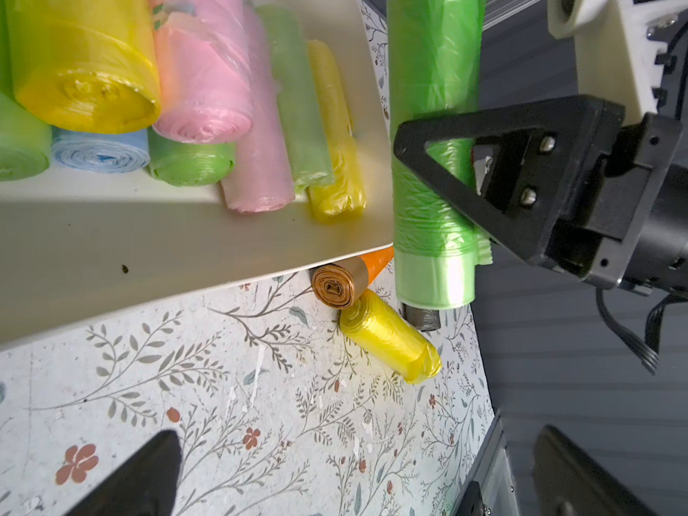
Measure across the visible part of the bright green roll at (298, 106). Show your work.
Actual size ≈ 14.0 cm
Edges: (276, 6), (316, 186)
Size in pixels = √((316 - 276)² + (186 - 6)²) = 184 px
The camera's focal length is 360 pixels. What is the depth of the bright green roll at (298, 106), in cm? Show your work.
Depth = focal length · actual size / size in pixels = 360 · 14.0 / 184 = 27.4 cm
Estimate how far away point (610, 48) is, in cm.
15.6
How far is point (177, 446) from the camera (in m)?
0.095
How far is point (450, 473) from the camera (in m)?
0.498
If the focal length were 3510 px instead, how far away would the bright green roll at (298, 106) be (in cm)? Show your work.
Depth = focal length · actual size / size in pixels = 3510 · 14.0 / 184 = 267.1 cm
